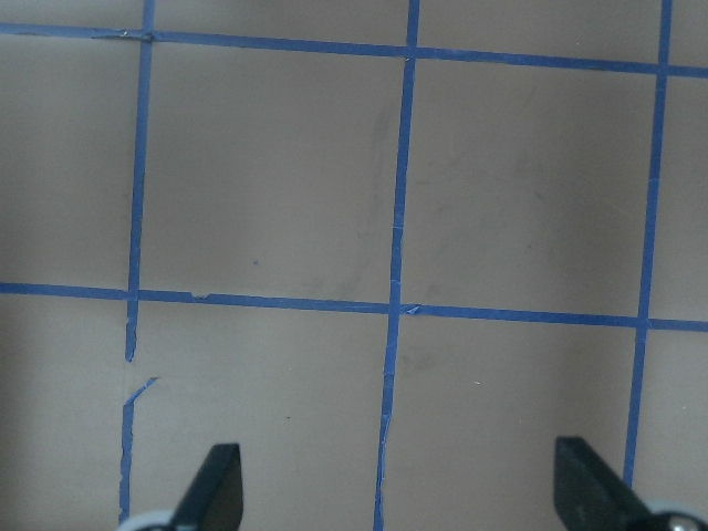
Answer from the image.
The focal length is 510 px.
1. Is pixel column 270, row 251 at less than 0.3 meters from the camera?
no
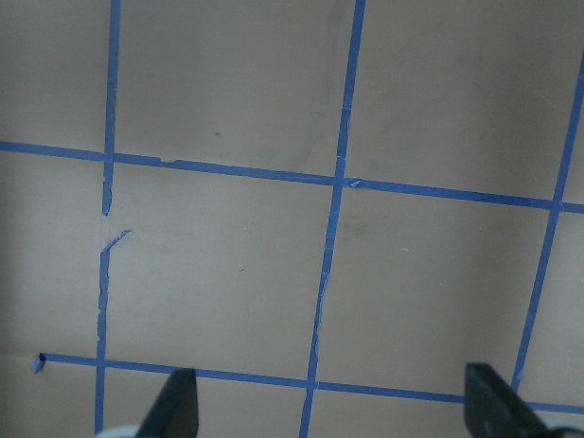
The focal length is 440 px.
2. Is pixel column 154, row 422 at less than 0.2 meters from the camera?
yes
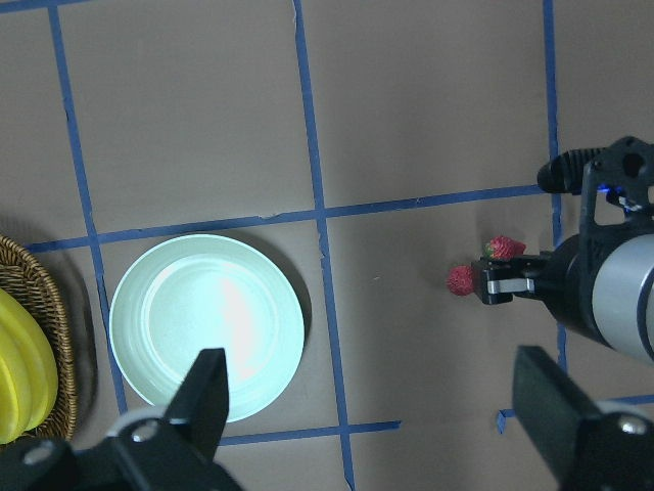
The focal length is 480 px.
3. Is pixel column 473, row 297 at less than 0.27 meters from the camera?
no
